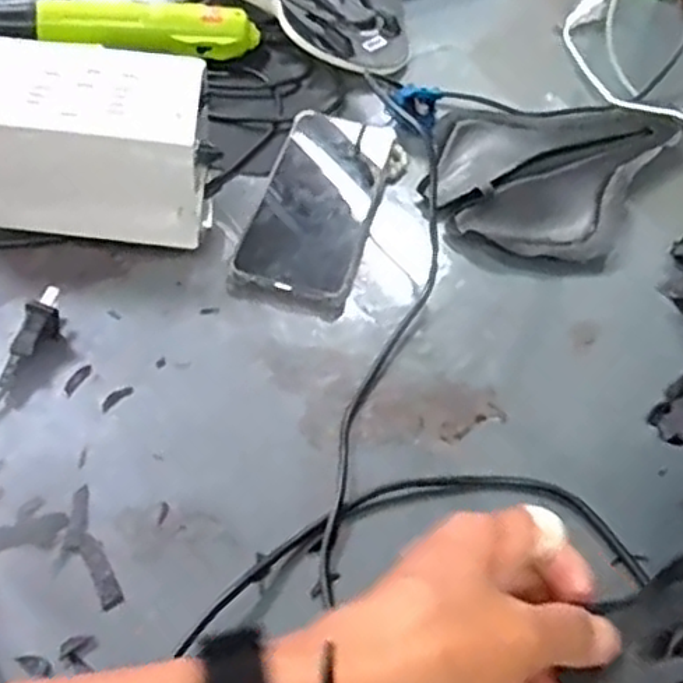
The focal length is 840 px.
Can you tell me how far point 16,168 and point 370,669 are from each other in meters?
0.379

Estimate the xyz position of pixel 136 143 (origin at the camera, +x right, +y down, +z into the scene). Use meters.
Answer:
(-0.123, -0.119, 0.488)

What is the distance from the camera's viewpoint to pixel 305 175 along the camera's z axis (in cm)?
59.0

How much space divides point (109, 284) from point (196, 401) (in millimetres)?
107

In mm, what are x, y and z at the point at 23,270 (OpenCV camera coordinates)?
(-207, -47, 542)

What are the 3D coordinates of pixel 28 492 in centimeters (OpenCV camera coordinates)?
(-16.2, 7.6, 44.9)

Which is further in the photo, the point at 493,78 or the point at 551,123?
the point at 493,78

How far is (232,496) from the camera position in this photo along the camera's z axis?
453 millimetres

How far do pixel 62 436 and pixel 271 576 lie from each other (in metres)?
0.139

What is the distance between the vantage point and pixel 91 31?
65.4 centimetres

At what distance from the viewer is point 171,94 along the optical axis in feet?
1.712

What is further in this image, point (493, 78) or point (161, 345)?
point (493, 78)

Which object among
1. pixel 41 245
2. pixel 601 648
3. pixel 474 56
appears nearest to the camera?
pixel 601 648

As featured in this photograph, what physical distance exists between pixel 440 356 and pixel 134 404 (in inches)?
7.16

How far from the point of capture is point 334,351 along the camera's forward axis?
51.9 cm

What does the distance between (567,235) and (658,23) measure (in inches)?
14.49

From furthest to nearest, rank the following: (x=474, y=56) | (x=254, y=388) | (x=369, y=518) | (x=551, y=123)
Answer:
(x=474, y=56) → (x=551, y=123) → (x=254, y=388) → (x=369, y=518)

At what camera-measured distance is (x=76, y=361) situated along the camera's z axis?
0.501 meters

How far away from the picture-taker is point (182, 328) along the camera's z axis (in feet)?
1.714

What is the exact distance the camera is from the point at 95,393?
0.487 m

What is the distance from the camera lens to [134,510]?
44.7 centimetres

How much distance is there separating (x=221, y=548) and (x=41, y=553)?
88mm

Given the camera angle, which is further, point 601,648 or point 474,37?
point 474,37
